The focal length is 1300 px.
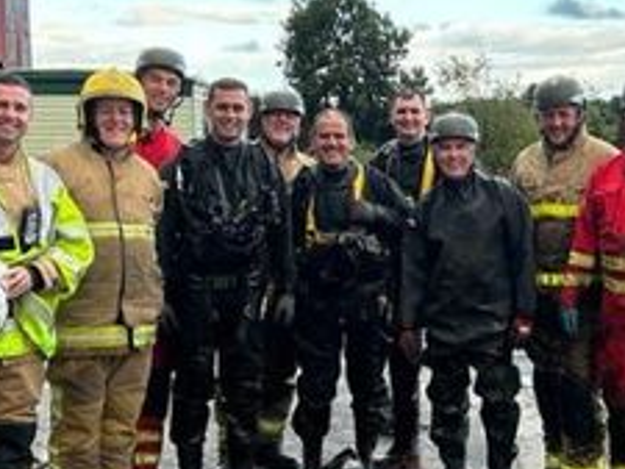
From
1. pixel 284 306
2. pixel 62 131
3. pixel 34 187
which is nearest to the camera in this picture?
pixel 34 187

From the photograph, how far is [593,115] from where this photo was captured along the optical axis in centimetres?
2114

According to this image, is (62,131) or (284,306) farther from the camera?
(62,131)

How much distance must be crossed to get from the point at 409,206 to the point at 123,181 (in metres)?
1.38

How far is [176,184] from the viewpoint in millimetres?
5445

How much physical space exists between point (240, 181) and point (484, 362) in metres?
1.31

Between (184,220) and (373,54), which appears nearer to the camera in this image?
(184,220)

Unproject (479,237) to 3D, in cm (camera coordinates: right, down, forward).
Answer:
(72, 1, 556)

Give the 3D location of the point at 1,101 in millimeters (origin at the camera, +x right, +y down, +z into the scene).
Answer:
(-1093, -469, 4665)

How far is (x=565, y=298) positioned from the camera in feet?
17.9

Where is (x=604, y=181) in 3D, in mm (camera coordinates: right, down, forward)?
(1224, -221, 5410)

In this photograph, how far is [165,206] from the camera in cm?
542

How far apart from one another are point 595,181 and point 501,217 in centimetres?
43

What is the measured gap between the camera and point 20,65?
22.7 metres

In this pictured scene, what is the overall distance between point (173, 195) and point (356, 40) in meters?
33.2

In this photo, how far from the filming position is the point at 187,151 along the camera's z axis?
5.50m

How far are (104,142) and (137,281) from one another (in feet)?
1.81

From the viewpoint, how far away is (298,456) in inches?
269

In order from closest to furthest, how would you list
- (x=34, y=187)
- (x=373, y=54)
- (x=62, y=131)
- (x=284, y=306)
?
(x=34, y=187) → (x=284, y=306) → (x=62, y=131) → (x=373, y=54)

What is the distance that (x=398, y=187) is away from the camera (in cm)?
618

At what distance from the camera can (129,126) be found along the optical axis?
5.16m

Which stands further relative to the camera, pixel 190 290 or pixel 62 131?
pixel 62 131

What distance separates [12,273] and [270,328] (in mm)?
1643
